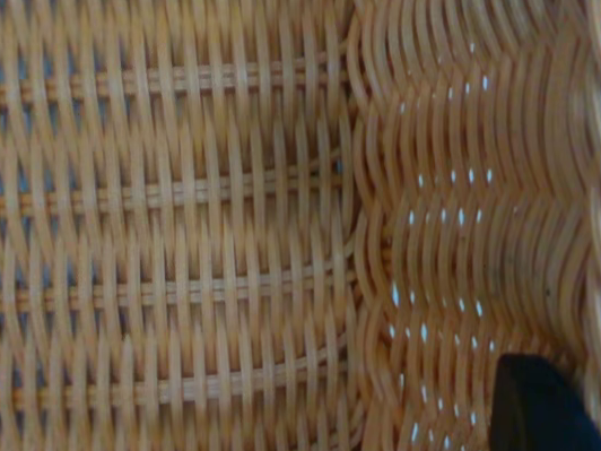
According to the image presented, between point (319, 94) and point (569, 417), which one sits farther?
point (319, 94)

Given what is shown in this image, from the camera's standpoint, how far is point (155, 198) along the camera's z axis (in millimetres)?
184

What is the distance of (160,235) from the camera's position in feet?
0.609

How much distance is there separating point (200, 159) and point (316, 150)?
0.031 m

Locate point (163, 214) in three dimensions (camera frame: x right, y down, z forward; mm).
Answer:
(-36, -3, 184)

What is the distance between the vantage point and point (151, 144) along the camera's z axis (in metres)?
0.184

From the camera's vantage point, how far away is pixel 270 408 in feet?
0.611

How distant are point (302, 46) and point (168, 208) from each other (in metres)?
0.055

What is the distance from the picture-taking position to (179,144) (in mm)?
184

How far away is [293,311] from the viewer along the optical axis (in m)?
0.187

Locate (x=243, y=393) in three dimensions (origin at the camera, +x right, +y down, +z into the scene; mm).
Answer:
(-15, 46, 186)

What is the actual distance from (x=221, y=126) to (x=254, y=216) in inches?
0.99

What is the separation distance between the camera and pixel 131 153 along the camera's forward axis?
0.605 feet

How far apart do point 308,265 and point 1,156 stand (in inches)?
3.34

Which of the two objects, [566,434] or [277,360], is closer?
[566,434]

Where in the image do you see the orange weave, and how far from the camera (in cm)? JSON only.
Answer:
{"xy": [175, 254], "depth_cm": 18.6}

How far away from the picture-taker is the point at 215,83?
183 mm

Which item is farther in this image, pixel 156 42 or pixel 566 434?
pixel 156 42
